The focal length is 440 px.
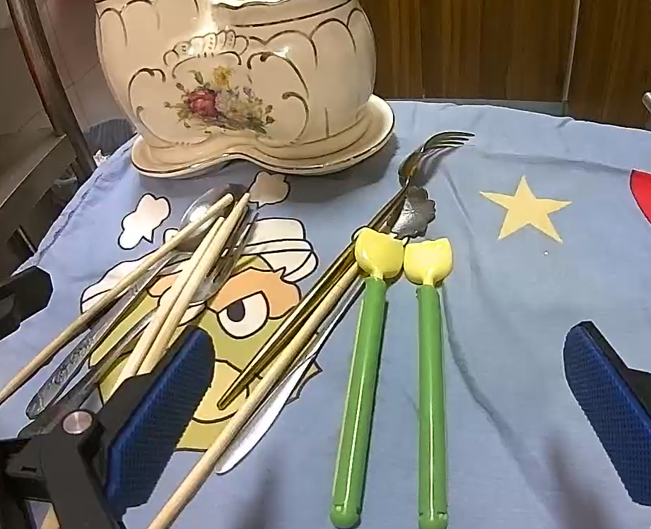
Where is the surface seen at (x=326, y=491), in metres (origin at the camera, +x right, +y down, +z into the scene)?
(-0.002, 0.084, 0.146)

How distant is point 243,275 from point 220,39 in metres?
0.125

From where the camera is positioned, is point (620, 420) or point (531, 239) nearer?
point (620, 420)

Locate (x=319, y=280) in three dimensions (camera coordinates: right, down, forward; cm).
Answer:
(-0.3, 0.8, 20.6)

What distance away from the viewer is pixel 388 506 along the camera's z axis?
0.451 ft

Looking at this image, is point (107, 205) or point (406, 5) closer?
point (107, 205)

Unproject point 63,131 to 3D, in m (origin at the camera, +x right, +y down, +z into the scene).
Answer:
(-0.366, -0.166, 0.498)

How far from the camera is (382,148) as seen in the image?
274 mm

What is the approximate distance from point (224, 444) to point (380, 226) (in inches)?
5.19

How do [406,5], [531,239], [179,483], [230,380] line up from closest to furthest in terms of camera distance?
[179,483] → [230,380] → [531,239] → [406,5]

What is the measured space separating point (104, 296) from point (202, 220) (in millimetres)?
73

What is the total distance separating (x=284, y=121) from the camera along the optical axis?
22.3cm

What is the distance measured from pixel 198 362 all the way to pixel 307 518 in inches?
2.99

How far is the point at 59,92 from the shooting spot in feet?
1.534

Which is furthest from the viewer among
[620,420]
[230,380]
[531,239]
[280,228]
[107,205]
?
[107,205]

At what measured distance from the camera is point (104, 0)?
189 mm

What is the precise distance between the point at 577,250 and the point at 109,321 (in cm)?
24.7

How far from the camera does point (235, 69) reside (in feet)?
0.682

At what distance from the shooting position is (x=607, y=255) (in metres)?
0.188

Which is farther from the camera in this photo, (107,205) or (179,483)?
(107,205)

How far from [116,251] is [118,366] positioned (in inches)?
3.47

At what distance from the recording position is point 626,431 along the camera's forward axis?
7.0 centimetres

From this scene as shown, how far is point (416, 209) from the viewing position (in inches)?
8.91
